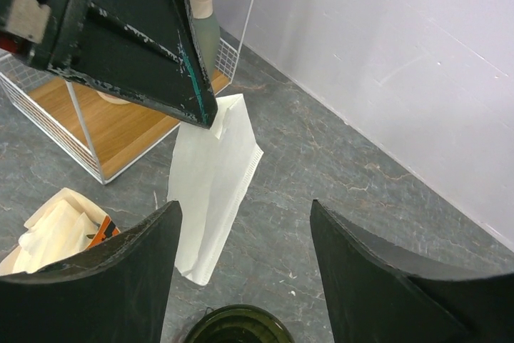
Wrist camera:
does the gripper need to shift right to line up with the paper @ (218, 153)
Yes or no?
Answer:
No
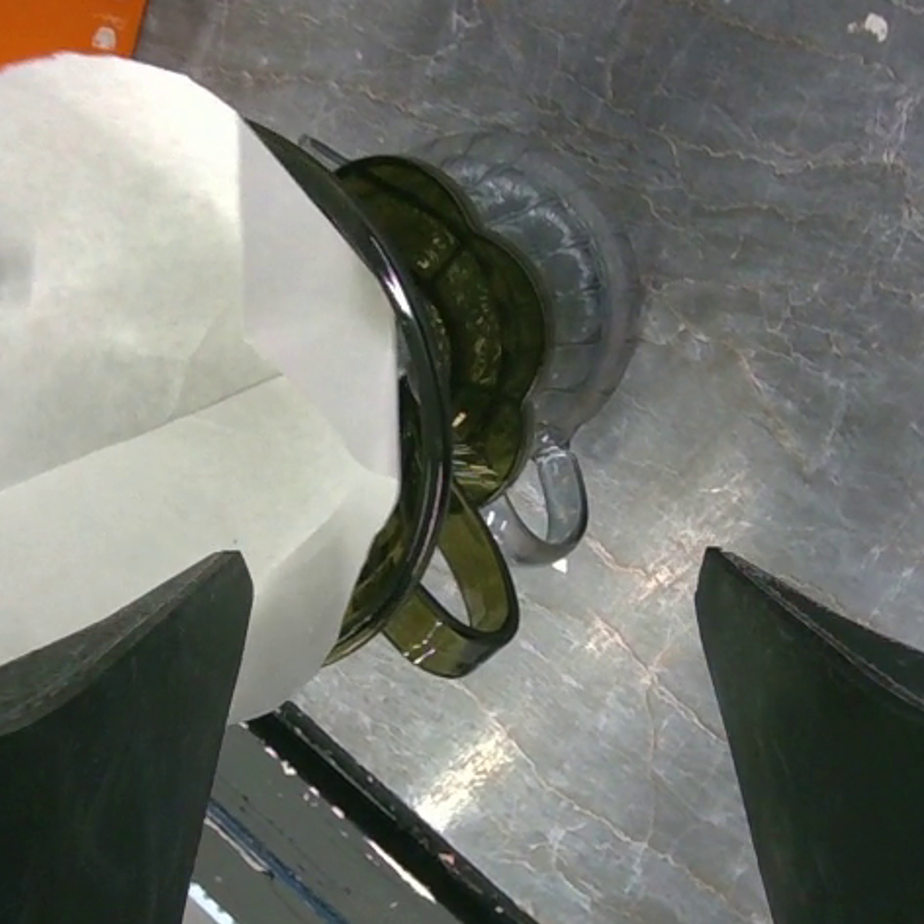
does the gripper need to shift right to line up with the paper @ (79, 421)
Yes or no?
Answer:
No
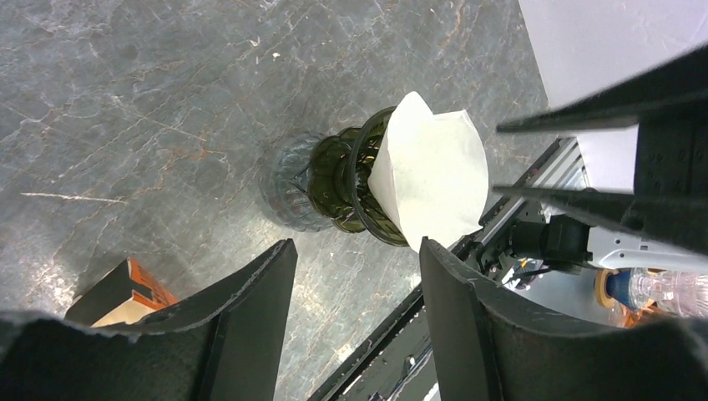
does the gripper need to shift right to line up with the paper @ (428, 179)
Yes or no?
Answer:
Yes
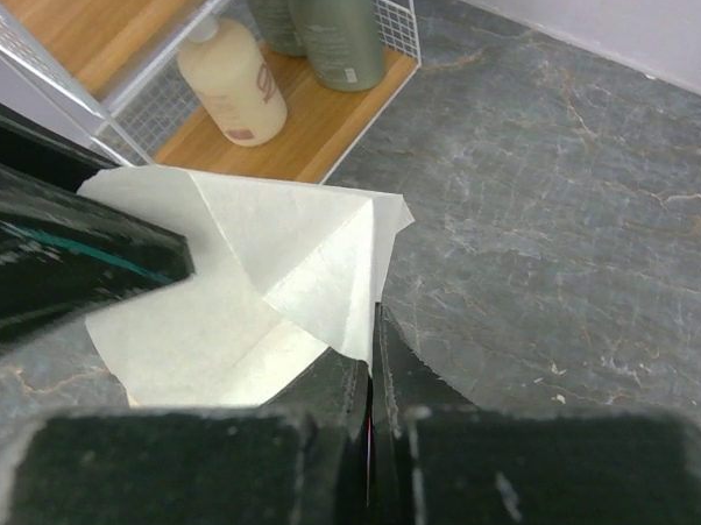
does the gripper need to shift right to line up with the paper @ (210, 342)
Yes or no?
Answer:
No
